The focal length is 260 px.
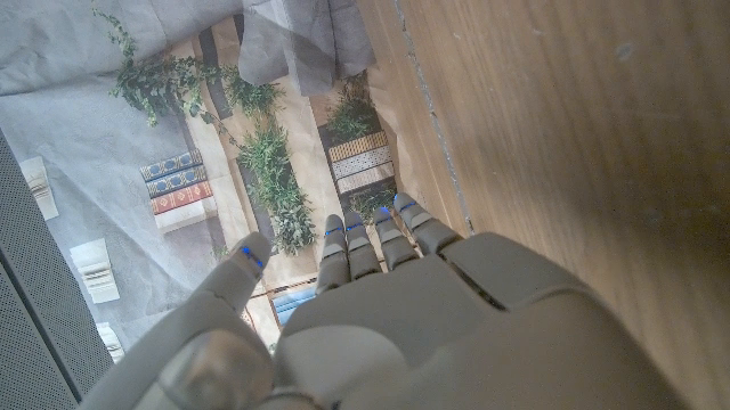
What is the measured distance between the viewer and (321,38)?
0.514 metres

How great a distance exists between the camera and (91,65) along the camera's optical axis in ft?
1.836

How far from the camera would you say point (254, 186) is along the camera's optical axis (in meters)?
0.534

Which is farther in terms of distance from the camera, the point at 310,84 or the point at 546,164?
the point at 310,84

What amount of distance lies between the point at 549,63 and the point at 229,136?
547mm

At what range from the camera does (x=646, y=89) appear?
0.221 feet

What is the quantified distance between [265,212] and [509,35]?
51.0 centimetres

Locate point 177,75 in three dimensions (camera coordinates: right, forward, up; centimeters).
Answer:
(-36.2, 50.9, 24.8)

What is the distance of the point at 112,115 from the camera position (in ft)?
1.755

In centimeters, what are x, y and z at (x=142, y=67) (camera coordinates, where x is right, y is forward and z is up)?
(-44.6, 52.5, 27.1)

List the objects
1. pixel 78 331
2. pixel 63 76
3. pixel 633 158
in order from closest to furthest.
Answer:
pixel 633 158 < pixel 63 76 < pixel 78 331

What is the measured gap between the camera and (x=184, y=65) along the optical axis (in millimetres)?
514

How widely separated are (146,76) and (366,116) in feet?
1.475

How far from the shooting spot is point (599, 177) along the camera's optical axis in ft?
0.299

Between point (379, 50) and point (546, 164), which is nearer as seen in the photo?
point (546, 164)

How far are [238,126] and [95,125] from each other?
0.323 m

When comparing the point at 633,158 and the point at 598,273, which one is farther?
the point at 598,273

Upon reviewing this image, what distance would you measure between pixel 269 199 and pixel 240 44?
0.294 metres

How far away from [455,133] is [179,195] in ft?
1.863

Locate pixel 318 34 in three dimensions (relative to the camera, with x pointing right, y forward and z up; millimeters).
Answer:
(-81, 514, 327)

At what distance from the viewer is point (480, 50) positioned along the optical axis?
13.6 cm

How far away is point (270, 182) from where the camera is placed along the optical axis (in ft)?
1.740

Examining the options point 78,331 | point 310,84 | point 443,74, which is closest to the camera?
point 443,74
